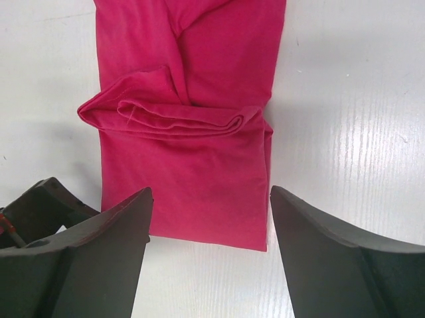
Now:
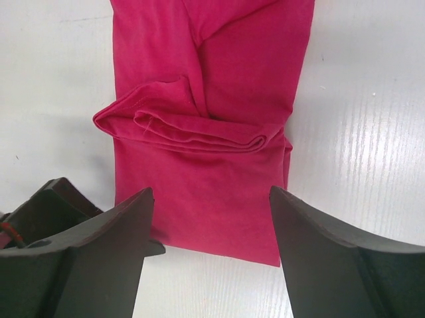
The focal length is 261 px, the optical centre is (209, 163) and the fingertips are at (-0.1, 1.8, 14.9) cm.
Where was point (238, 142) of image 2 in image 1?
[217, 124]
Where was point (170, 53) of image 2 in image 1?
[151, 45]
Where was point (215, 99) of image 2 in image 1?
[196, 87]
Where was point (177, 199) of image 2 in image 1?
[163, 188]
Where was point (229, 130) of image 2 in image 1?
[209, 114]
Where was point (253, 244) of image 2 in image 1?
[239, 229]
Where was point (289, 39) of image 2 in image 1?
[265, 26]
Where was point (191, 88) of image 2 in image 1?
[172, 77]
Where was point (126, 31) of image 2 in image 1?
[108, 25]
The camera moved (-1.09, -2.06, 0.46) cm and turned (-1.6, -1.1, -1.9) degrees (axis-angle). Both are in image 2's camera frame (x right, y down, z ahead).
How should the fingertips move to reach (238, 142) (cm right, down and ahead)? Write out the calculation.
In image 1: (217, 124)
Lens distortion: small
Corrected for the turn = (217, 124) rotated by (1.6, 1.1, 1.9) degrees = (223, 117)
Disparity in y = 117 - 142 = -25 px
Pixels from centre = 117 - 163 = -46 px
Depth = (focal length · move down - pixels from centre · move ahead) / disparity = (261 · (-2.06) - (-46) · 0.46) / (-25) = (-537.66 - (-21.16)) / (-25) = -516.5 / (-25) = 20.7 cm
Right of the camera = (x - centre x) · depth / focal length = (238 - 209) · 20.7 / 261 = 2.3 cm
Down from the camera = (y - centre y) · depth / focal length = (142 - 163) · 20.7 / 261 = -1.7 cm
Offset = (right, down, depth) - fingertips = (2.3, -1.7, 20.7) - (-0.1, 1.8, 14.9) = (2.4, -3.5, 5.8) cm
Between the fingers? no
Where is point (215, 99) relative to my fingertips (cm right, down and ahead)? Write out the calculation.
In image 1: (196, 87)
Lens distortion: small
Corrected for the turn = (196, 87) rotated by (1.6, 1.1, 1.9) degrees = (204, 79)
Disparity in y = 79 - 99 = -20 px
Pixels from centre = 79 - 163 = -84 px
Depth = (focal length · move down - pixels from centre · move ahead) / disparity = (261 · (-2.06) - (-84) · 0.46) / (-20) = (-537.66 - (-38.64)) / (-20) = -499.02 / (-20) = 25.0 cm
Right of the camera = (x - centre x) · depth / focal length = (215 - 209) · 25.0 / 261 = 0.6 cm
Down from the camera = (y - centre y) · depth / focal length = (99 - 163) · 25.0 / 261 = -6.1 cm
Offset = (right, down, depth) - fingertips = (0.6, -6.1, 25.0) - (-0.1, 1.8, 14.9) = (0.7, -7.9, 10.1) cm
Between the fingers? no
